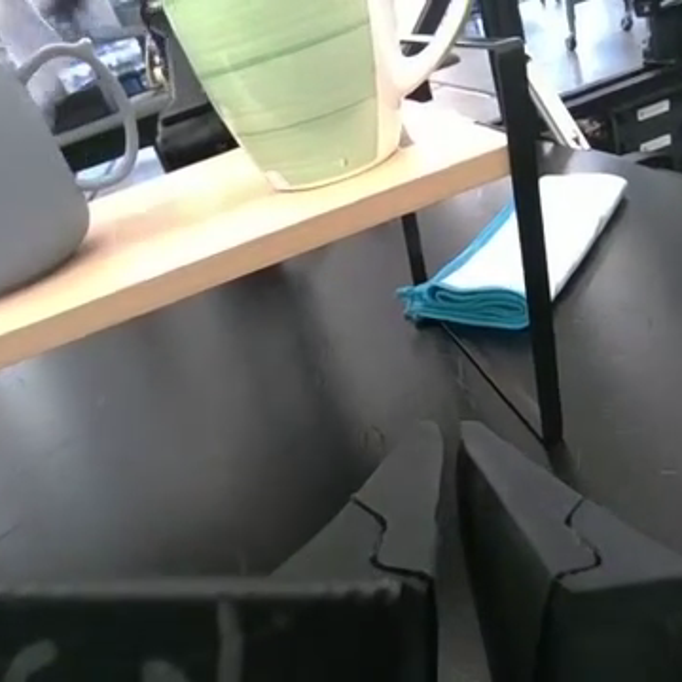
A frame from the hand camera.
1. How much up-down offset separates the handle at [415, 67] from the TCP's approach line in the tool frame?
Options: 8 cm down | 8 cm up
8 cm up
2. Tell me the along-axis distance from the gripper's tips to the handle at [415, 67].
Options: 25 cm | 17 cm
17 cm
